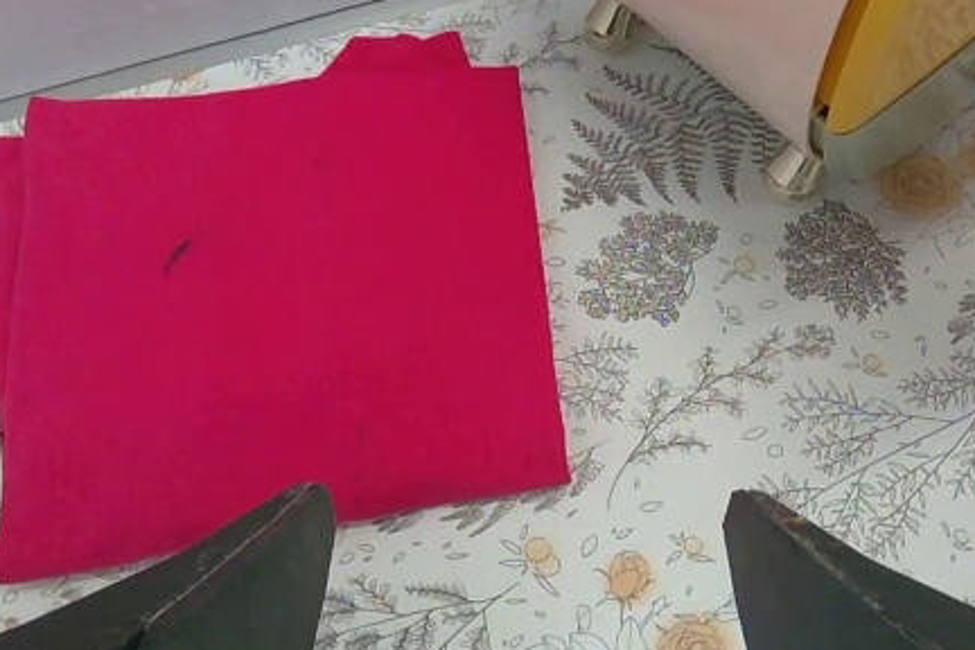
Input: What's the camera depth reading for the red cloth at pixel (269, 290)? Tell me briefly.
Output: I'd say 0.390 metres.
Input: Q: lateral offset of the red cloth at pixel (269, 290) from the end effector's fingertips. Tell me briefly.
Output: Maybe 0.117 metres to the left.
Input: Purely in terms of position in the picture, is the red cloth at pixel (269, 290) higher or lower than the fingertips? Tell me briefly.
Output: The red cloth at pixel (269, 290) is higher in the picture.
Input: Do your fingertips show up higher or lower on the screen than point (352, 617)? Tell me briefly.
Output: In the picture, the fingertips appear higher than point (352, 617).
